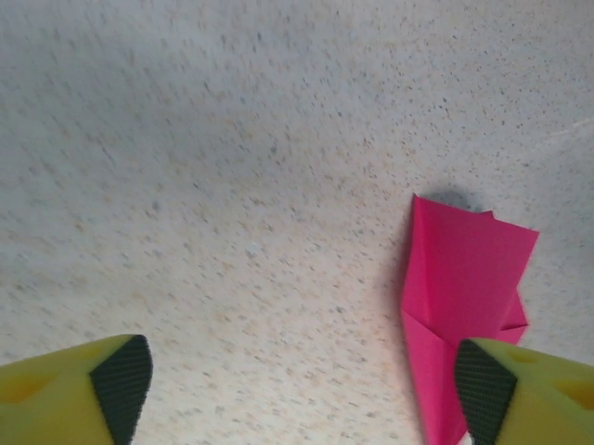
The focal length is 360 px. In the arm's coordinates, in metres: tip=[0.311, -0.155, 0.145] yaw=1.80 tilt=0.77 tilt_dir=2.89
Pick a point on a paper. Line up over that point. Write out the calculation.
Paper: pixel (469, 257)
Spot straight below the gripper: (211, 318)
Error right in the picture ~ 0.167 m
Error up in the picture ~ 0.039 m
Picture right, in the arm's axes = (cos(yaw), sin(yaw)) = (cos(1.80), sin(1.80)) = (-0.227, 0.974)
Picture up, in the arm's axes = (-sin(yaw), cos(yaw)) = (-0.974, -0.227)
Move = error right * picture right + error up * picture up = 0.167 * (-0.227, 0.974) + 0.039 * (-0.974, -0.227) = (-0.076, 0.154) m
Target = tip + move = (0.311, -0.155) + (-0.076, 0.154) = (0.235, -0.001) m
Distance to move = sqrt((-0.076)**2 + 0.154**2) = 0.172 m
Lined up already (within 0.02 m)? 0.172 >= 0.02, so no
